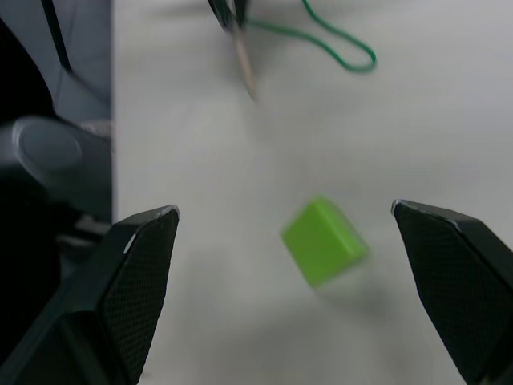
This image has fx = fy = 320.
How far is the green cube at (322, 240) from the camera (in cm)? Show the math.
Real span ≈ 3.1 cm
Endpoints: (303, 210), (341, 270)
Span in pixels = √((341 − 303)² + (270 − 210)²) = 71 px
Distance from the camera = focal length × real span / span in pixels = 320 × 3.1 / 71 = 14.0 cm
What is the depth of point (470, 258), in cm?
6.6
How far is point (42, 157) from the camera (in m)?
0.35
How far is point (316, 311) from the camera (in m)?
0.13
